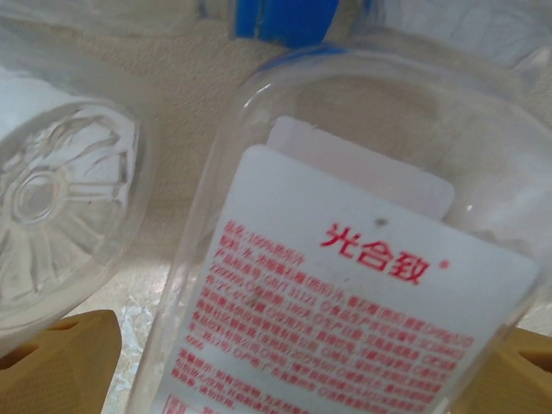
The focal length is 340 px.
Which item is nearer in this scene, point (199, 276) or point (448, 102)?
point (199, 276)

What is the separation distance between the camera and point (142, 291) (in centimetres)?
11.9

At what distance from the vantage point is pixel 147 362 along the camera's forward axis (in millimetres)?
129

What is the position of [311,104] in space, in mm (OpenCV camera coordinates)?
(10, -28, 94)

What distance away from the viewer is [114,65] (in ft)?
0.313

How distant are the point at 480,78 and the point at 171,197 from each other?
93 millimetres

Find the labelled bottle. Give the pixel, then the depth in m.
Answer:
[344,285], 0.056 m

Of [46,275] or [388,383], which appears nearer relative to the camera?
[388,383]

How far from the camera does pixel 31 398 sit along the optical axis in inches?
2.49

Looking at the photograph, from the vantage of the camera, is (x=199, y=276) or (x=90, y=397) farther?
(x=90, y=397)

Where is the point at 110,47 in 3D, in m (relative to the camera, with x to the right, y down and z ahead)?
(-0.045, -0.044, 0.094)

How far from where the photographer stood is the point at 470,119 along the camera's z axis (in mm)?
93

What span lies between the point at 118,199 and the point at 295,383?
78mm

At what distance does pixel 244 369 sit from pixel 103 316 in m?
0.045

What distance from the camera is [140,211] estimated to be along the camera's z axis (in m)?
0.109

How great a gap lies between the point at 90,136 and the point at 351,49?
0.262 ft

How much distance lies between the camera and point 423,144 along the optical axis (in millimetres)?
96

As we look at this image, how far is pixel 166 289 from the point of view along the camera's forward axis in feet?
0.385
